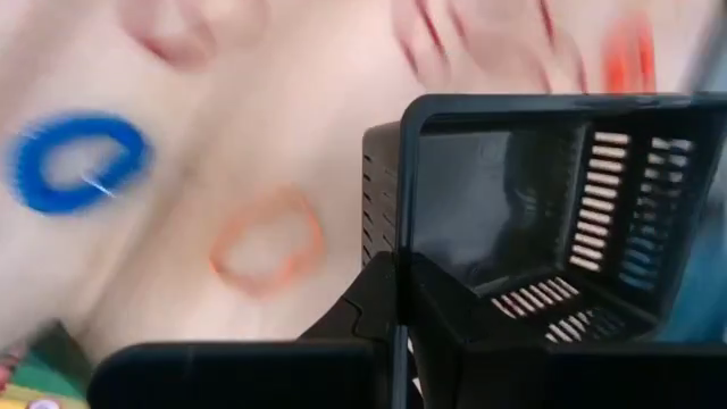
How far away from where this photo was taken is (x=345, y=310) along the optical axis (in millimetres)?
70

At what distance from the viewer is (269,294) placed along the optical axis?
0.709ft

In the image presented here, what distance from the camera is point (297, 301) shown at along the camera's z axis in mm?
222

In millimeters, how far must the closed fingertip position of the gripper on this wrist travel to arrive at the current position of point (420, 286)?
28

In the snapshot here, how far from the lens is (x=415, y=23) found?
0.779 feet

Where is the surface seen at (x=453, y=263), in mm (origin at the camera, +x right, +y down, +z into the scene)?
(41, 26, 174)

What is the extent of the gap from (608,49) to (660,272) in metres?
0.217

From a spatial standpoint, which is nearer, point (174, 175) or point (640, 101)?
point (640, 101)

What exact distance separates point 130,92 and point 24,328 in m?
0.126

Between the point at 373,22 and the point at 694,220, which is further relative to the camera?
the point at 373,22

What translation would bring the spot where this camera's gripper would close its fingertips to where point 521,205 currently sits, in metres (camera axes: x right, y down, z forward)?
(0.067, -0.020, 0.073)

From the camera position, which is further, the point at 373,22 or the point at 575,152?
the point at 373,22

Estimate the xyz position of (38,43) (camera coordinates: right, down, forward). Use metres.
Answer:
(-0.154, -0.077, 0.171)

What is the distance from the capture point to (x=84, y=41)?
177 millimetres

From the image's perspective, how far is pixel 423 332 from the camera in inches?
3.17

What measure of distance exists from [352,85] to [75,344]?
0.204 meters

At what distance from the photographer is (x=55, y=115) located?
0.175m

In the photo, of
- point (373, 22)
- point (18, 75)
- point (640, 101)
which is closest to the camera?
point (640, 101)

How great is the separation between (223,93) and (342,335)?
178 millimetres

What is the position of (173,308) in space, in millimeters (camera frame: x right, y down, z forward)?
(-105, 55, 198)

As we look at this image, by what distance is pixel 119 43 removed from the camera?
7.16 inches

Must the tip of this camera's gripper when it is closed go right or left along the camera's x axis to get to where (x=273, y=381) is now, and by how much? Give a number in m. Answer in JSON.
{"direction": "left", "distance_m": 0.019}

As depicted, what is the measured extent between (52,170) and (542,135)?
0.779 feet

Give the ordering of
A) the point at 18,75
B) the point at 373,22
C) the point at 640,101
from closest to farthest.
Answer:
1. the point at 640,101
2. the point at 18,75
3. the point at 373,22

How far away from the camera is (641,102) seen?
0.141m

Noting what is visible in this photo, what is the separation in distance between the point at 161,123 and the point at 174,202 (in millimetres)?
42

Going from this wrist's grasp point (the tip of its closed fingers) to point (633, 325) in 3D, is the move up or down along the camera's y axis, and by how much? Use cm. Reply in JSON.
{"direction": "down", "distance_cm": 3.4}
